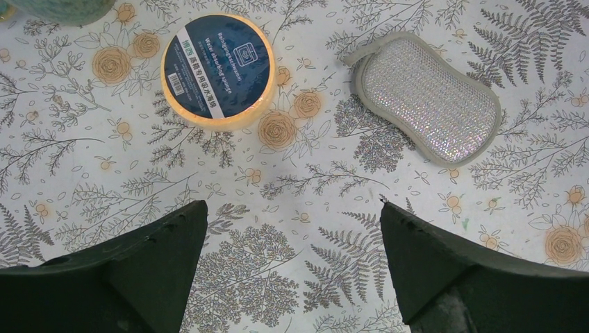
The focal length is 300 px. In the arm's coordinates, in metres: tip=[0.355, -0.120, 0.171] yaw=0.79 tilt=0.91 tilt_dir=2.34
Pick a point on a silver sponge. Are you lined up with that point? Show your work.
Silver sponge: pixel (424, 97)
Where the gripper would land, going straight down: (289, 194)
Offset right in the image ≈ 0.133 m
Offset up in the image ≈ 0.096 m
Image right, in the arm's axes = (cos(yaw), sin(yaw)) = (cos(0.79), sin(0.79)) = (0.704, 0.710)
Image up, in the arm's axes = (-sin(yaw), cos(yaw)) = (-0.710, 0.704)
Move = offset right × image right + offset up × image up = 0.133 × (0.704, 0.710) + 0.096 × (-0.710, 0.704) = (0.025, 0.162) m
New position = tip + move = (0.355, -0.120) + (0.025, 0.162) = (0.380, 0.042) m
Distance to move = √(0.025² + 0.162²) = 0.164 m
Lined up (within 0.02 m)? 0.164 ≥ 0.02, so no
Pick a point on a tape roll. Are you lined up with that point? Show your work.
Tape roll: pixel (216, 69)
Where the gripper would land, going straight down: (289, 194)
Offset right in the image ≈ -0.066 m
Offset up in the image ≈ 0.113 m
Image right, in the arm's axes = (cos(yaw), sin(yaw)) = (cos(0.79), sin(0.79)) = (0.704, 0.710)
Image up, in the arm's axes = (-sin(yaw), cos(yaw)) = (-0.710, 0.704)
Move = offset right × image right + offset up × image up = -0.066 × (0.704, 0.710) + 0.113 × (-0.710, 0.704) = (-0.127, 0.033) m
New position = tip + move = (0.355, -0.120) + (-0.127, 0.033) = (0.228, -0.087) m
Distance to move = √((-0.127)² + 0.033²) = 0.131 m
Lined up (within 0.02 m)? 0.131 ≥ 0.02, so no
